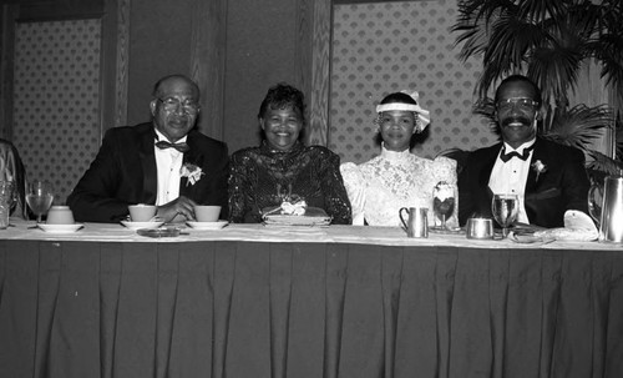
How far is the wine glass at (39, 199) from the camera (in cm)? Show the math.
Edge pixels: (37, 180), (37, 223)
Actual size ≈ 17.5 cm
Size in the image = 223 - 180 = 43 px
Focal length ≈ 630 px
Depth = focal length × actual size / size in the image = 630 × 17.5 / 43 = 256.4 cm
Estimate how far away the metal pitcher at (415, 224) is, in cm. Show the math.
Edge pixels: (413, 206), (413, 238)
Actual size ≈ 12.2 cm
Size in the image = 238 - 206 = 32 px
Depth = focal length × actual size / size in the image = 630 × 12.2 / 32 = 240.2 cm
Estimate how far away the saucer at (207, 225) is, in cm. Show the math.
Edge pixels: (187, 224), (228, 224)
Actual size ≈ 17.3 cm
Size in the image = 228 - 187 = 41 px
Depth = focal length × actual size / size in the image = 630 × 17.3 / 41 = 265.8 cm
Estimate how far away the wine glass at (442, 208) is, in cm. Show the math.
Edge pixels: (443, 180), (443, 229)
Actual size ≈ 20.5 cm
Size in the image = 229 - 180 = 49 px
Depth = focal length × actual size / size in the image = 630 × 20.5 / 49 = 263.6 cm
